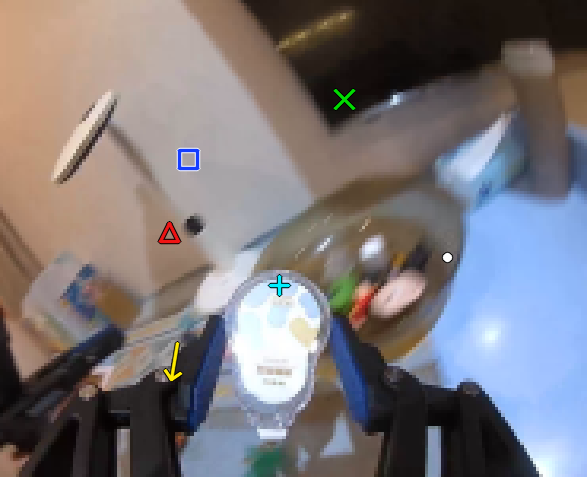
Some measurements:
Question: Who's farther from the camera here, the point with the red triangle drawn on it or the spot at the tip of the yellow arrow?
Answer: The point with the red triangle drawn on it.

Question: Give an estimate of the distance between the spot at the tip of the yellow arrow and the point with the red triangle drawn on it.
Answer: About 56.5 centimetres.

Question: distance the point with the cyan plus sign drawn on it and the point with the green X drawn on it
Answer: About 29.3 centimetres.

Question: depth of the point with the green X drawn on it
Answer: About 31.9 centimetres.

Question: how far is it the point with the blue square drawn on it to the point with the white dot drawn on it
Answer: About 46.5 centimetres.

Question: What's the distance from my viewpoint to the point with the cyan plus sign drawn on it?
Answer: About 12.6 centimetres.

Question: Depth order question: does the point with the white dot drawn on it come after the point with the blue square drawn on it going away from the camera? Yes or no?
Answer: No.

